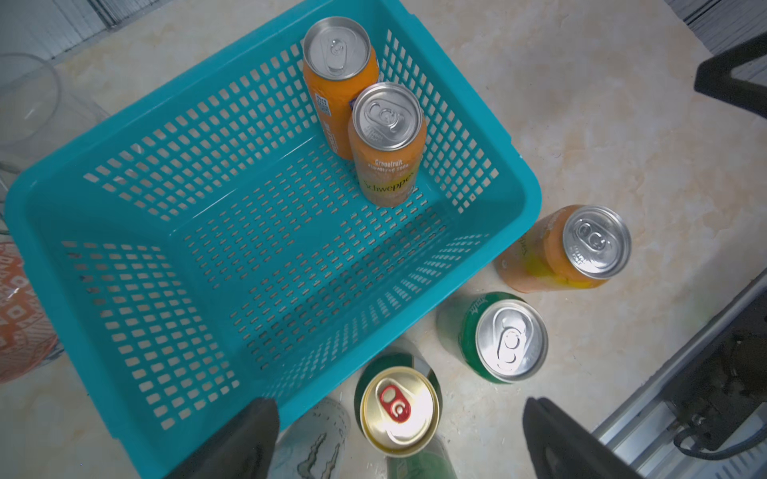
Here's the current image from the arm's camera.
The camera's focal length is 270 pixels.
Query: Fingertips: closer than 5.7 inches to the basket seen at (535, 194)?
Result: nope
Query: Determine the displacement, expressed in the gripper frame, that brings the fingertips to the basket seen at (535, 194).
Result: right by 4.5 inches; up by 1.2 inches; forward by 5.9 inches
